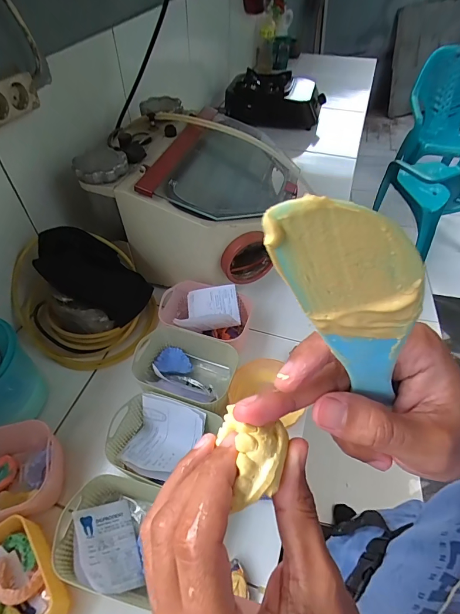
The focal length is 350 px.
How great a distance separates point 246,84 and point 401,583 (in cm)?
147.6

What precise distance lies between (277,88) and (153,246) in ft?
3.138

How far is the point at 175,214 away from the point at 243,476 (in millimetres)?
543

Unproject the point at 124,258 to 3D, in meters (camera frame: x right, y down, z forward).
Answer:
(-0.209, -0.096, 0.692)

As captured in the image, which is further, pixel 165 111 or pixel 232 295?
pixel 165 111

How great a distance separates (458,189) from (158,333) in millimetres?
1749

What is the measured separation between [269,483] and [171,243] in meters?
0.590

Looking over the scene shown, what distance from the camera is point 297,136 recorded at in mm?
1256

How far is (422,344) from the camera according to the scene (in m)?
0.159

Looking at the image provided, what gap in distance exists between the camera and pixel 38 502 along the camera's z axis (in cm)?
47.8

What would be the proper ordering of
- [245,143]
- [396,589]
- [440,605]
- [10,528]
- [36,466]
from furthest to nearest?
1. [245,143]
2. [36,466]
3. [10,528]
4. [396,589]
5. [440,605]

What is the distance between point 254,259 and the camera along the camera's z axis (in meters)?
0.775

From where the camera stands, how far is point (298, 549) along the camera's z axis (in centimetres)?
14.5

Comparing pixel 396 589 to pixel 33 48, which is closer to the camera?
pixel 396 589

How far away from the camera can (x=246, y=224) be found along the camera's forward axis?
649 millimetres

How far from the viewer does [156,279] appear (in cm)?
77.1

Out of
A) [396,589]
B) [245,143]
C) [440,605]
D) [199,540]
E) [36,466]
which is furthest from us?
[245,143]

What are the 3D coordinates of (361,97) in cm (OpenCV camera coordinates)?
(73.3, -117.2, 194.4)

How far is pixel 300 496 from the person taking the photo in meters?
0.149

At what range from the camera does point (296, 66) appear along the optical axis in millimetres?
1813

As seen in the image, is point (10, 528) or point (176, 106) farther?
point (176, 106)

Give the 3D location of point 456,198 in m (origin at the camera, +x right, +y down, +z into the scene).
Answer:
(1.160, -0.557, 1.781)

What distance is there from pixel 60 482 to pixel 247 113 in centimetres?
130.8
